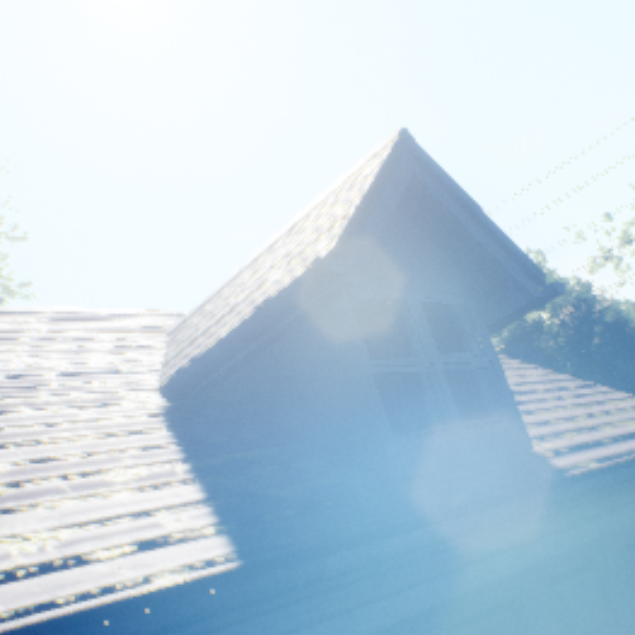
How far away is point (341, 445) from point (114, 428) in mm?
1827

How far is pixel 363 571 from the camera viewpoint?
5.16 m

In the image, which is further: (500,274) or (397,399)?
(500,274)

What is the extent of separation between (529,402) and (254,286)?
4160 mm

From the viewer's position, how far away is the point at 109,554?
4253 mm

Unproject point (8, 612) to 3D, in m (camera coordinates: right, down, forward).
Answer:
(-1.37, 1.35, 3.60)

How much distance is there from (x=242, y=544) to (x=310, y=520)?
62 cm

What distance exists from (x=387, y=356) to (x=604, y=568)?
9.72ft

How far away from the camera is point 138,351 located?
9138 millimetres

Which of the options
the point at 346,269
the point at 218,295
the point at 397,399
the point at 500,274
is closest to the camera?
the point at 346,269

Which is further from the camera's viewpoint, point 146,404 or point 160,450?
point 146,404

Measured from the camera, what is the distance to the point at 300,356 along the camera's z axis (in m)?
6.93

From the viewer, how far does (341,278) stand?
597 cm

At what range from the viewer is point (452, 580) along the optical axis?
5638 millimetres

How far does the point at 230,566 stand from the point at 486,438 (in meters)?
3.50

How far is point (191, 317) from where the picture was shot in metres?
9.74

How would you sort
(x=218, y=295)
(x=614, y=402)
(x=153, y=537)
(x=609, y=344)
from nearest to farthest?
(x=153, y=537), (x=218, y=295), (x=614, y=402), (x=609, y=344)

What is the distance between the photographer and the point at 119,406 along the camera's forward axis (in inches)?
272

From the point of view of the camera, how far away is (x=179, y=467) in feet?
18.6

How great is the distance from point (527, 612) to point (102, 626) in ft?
12.6

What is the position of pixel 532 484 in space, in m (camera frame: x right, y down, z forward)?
(1.88, 1.46, 6.41)

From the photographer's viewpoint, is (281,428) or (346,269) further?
(281,428)

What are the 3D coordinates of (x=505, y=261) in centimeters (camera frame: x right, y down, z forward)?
(196, -54, 778)
